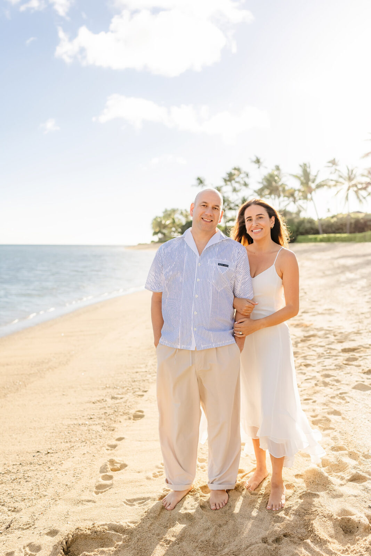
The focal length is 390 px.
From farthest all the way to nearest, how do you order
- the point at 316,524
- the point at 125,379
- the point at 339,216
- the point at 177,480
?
the point at 339,216 > the point at 125,379 > the point at 177,480 > the point at 316,524

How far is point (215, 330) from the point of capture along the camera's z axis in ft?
8.70

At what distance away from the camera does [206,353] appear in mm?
2658

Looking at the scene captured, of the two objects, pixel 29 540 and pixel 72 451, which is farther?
pixel 72 451

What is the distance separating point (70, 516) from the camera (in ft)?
8.67

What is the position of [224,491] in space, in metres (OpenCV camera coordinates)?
(0.28, 1.53, 2.75)

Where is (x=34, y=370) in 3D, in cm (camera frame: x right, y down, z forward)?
(-250, 154, 639)

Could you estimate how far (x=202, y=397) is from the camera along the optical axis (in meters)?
2.82

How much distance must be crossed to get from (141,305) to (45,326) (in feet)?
12.4

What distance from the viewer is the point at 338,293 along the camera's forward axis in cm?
1030

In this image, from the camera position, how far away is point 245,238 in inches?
125

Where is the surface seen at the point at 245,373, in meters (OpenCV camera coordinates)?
(0.45, 0.72, 2.90)

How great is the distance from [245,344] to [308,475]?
1.07m

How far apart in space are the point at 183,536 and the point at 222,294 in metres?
1.54

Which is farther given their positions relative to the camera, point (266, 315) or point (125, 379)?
point (125, 379)

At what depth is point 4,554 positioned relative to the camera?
7.64 feet

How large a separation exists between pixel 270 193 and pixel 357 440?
1820 inches

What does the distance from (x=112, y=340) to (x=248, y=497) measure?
5.90 metres

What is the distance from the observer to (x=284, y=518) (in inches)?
95.5

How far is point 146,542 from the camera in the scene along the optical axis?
7.67ft

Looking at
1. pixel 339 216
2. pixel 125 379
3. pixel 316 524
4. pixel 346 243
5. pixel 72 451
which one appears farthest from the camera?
pixel 339 216

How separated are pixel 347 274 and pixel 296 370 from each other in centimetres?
961

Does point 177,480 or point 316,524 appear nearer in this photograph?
point 316,524
